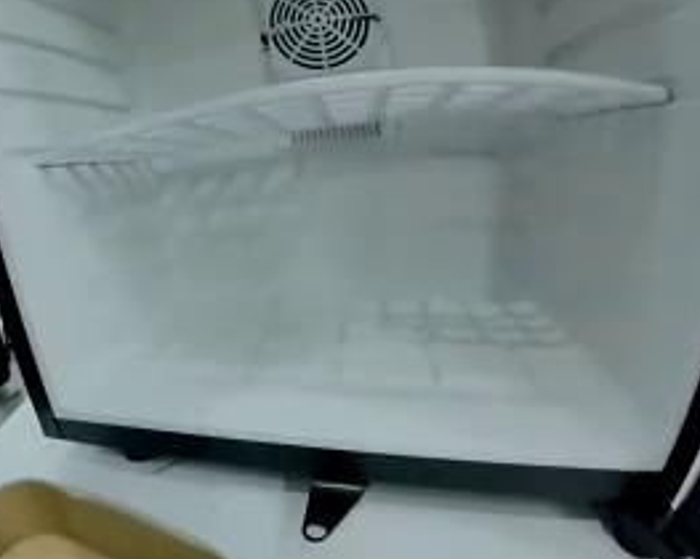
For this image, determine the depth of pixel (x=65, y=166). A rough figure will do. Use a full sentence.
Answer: From the viewpoint of this photo, pixel (x=65, y=166) is 242 millimeters away.
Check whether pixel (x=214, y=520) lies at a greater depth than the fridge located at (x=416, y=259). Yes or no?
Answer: No.
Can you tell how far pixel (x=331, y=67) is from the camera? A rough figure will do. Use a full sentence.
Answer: The depth at pixel (x=331, y=67) is 353 millimeters.
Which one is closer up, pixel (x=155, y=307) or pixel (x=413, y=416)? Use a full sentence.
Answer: Measured from the camera, the closer of pixel (x=155, y=307) and pixel (x=413, y=416) is pixel (x=413, y=416).
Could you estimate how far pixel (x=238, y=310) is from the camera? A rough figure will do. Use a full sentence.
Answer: The distance between the lens and pixel (x=238, y=310) is 394 millimeters.
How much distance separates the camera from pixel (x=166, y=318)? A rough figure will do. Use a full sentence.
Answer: The estimated depth of pixel (x=166, y=318) from the camera is 365 millimeters.
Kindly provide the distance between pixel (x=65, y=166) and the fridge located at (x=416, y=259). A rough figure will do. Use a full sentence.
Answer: Measured point to point, pixel (x=65, y=166) and the fridge located at (x=416, y=259) are 299 millimeters apart.
